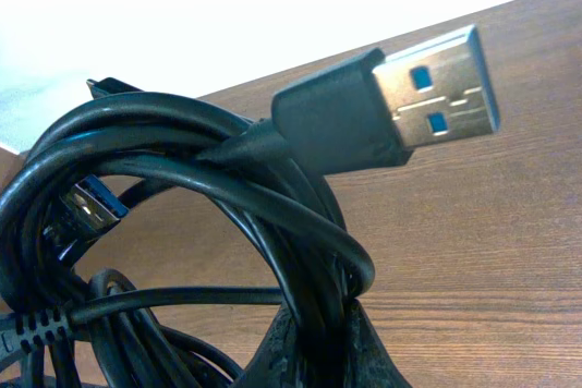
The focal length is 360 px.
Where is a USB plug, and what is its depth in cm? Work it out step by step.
Location: (383, 105)
Opposite edges: (281, 134), (488, 81)
Size in the image = √((488 − 281)² + (134 − 81)²) = 214 px
Actual size ≈ 3.9 cm
Distance from the camera = focal length × actual size ÷ size in the image = 360 × 3.9 ÷ 214 = 6.6 cm
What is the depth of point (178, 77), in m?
0.630
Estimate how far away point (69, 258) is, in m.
0.112
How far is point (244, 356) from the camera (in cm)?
40.3
